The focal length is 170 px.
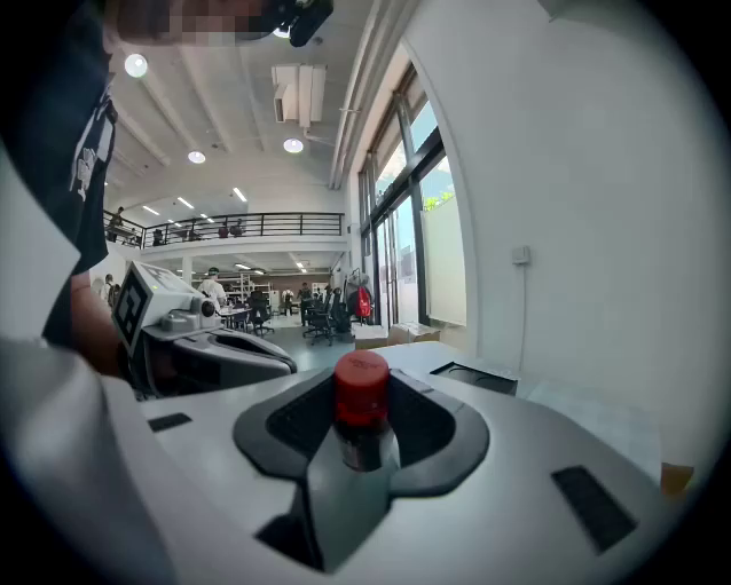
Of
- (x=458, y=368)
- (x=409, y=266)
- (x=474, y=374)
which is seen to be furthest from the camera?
(x=409, y=266)

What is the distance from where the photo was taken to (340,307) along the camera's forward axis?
373.5cm

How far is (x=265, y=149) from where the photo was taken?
13.250 ft

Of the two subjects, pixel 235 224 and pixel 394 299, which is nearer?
pixel 394 299

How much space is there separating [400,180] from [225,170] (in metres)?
6.066

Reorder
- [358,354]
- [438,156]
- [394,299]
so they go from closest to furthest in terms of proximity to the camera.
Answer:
[358,354] < [438,156] < [394,299]

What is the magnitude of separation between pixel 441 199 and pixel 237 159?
262.85 inches

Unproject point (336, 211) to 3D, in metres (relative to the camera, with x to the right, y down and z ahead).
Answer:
(-0.973, -2.704, 5.378)

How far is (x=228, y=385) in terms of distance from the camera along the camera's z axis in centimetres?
10.3

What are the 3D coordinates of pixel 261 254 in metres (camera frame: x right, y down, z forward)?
(-3.354, -1.214, 5.038)

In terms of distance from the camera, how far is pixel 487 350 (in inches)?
34.71

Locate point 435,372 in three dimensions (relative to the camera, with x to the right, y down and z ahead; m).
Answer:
(0.242, 0.277, 0.541)

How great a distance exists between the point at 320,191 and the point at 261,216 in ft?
6.850

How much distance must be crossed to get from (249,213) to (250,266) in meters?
1.790

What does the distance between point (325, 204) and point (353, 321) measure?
4.016m

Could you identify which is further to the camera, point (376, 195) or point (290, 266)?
point (290, 266)

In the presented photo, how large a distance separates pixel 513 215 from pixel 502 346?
69.5cm

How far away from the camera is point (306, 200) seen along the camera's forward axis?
5.097 metres

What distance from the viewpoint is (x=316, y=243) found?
17.060ft

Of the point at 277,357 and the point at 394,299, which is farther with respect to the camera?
the point at 394,299

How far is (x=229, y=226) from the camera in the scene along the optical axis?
456.3 cm

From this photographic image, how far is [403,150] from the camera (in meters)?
2.293

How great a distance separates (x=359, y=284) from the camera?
3.480m
